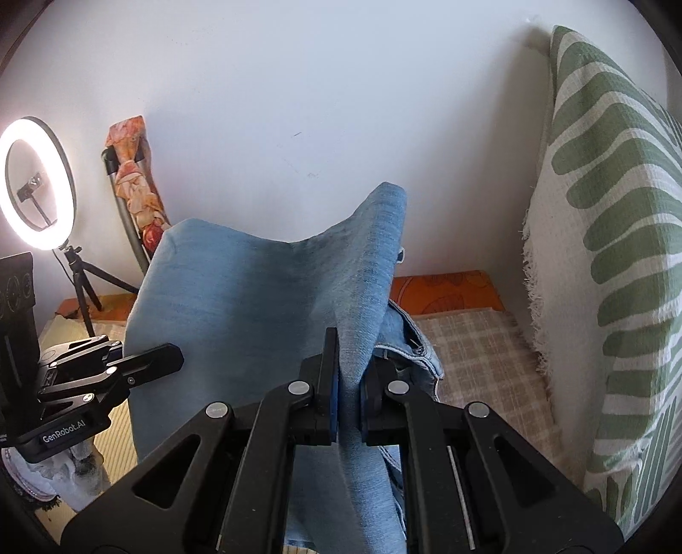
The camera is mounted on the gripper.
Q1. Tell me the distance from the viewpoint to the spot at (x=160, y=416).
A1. Its depth is about 12.8 cm.

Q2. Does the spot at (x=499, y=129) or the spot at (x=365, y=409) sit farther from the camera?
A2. The spot at (x=499, y=129) is more distant.

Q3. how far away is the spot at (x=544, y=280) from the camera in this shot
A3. It's roughly 21.9 cm from the lens.

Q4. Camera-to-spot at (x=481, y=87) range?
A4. 19.9 cm.

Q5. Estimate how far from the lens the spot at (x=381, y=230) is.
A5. The camera is 12.6 cm from the spot at (x=381, y=230).

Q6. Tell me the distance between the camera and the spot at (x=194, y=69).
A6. That's 18.5 cm.

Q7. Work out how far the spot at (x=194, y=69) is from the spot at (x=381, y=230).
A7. Close to 26.9 cm.

